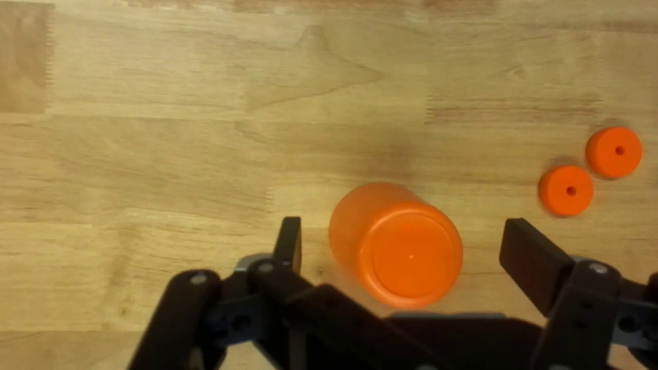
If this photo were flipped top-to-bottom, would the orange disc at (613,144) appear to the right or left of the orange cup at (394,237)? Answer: Right
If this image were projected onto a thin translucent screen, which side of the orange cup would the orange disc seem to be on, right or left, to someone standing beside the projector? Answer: Right
